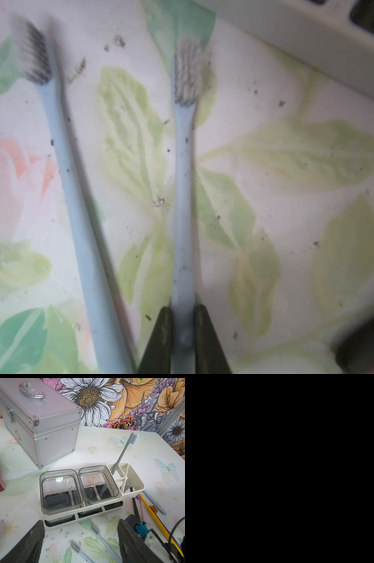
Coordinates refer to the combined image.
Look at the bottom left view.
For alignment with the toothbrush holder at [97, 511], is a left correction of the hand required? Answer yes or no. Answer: no
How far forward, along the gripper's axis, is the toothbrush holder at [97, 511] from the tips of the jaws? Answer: 13.7 cm
